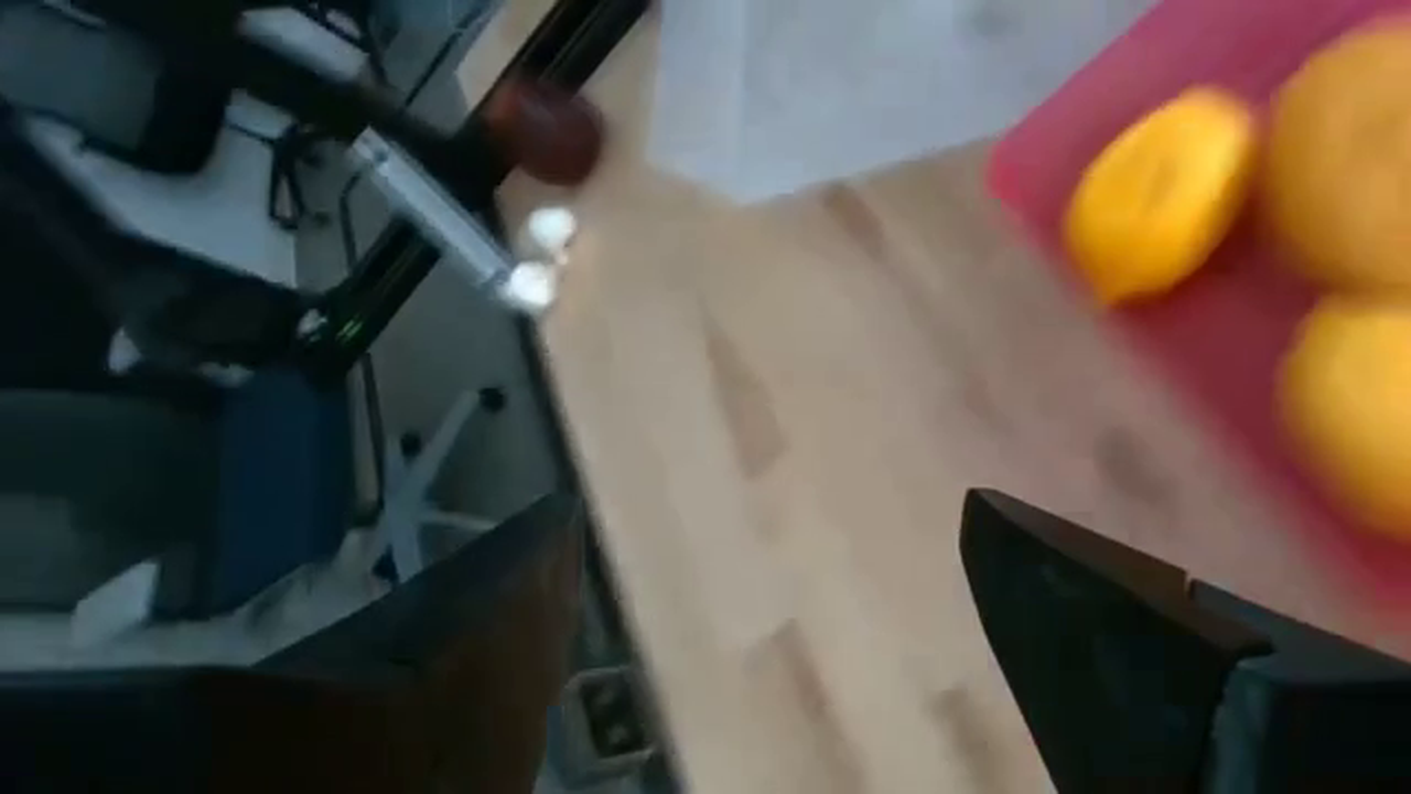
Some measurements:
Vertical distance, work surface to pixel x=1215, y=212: 37 mm
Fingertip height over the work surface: 204 mm
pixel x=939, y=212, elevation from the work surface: 0 mm
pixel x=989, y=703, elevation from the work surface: 0 mm
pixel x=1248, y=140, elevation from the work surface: 37 mm
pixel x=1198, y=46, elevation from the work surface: 37 mm
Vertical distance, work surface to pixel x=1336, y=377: 46 mm
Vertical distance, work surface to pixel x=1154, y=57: 49 mm
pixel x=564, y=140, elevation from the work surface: 35 mm
